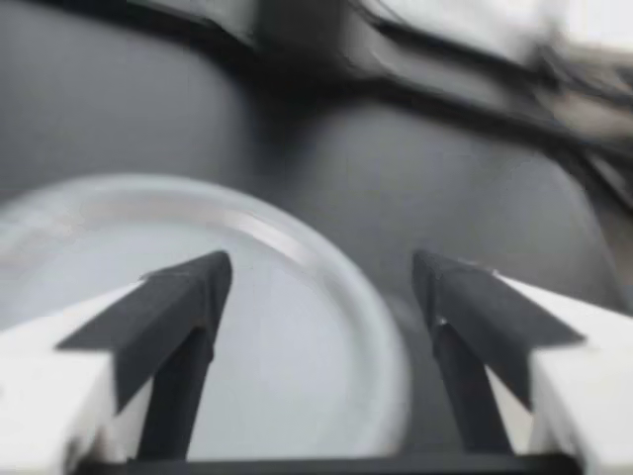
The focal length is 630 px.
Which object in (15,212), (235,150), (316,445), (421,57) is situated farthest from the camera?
(421,57)

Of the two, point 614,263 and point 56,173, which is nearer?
point 56,173

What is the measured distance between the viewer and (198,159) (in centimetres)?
51.3

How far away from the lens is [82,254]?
400mm

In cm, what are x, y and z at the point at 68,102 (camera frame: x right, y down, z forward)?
(-22.2, -10.9, 52.3)

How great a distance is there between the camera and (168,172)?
49.1 centimetres

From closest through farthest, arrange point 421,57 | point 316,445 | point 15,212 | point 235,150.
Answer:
point 316,445
point 15,212
point 235,150
point 421,57

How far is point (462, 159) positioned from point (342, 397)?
13.22 inches

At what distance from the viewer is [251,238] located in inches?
17.94

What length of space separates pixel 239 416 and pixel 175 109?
31.4 cm

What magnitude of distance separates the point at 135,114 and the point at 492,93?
1.475ft

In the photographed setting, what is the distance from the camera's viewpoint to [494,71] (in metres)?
0.845

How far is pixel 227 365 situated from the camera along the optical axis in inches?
14.55

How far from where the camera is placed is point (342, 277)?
0.440 m

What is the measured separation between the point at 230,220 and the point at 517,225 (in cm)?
26.9

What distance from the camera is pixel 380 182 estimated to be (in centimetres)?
56.3

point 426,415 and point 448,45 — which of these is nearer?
point 426,415

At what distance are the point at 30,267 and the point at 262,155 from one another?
0.222m

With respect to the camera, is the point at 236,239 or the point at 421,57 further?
the point at 421,57

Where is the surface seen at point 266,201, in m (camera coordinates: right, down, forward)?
(-0.055, -0.026, 0.498)

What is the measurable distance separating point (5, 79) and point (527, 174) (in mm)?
494

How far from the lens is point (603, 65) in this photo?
3.198 ft

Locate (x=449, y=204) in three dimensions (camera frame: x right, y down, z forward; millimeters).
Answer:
(102, -27, 569)
